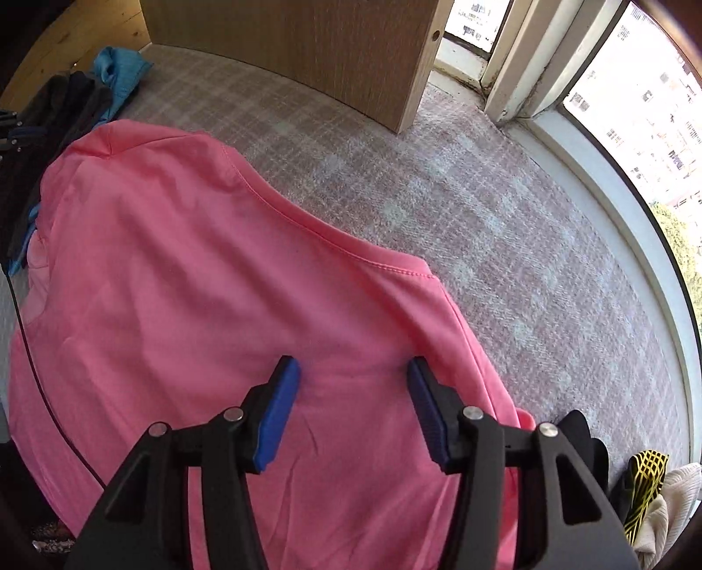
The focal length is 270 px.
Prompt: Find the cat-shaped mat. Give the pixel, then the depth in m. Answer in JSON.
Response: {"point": null, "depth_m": null}

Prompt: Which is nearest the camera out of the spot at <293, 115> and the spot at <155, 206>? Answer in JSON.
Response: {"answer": "spot at <155, 206>"}

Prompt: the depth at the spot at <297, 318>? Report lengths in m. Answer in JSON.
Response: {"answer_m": 0.119}

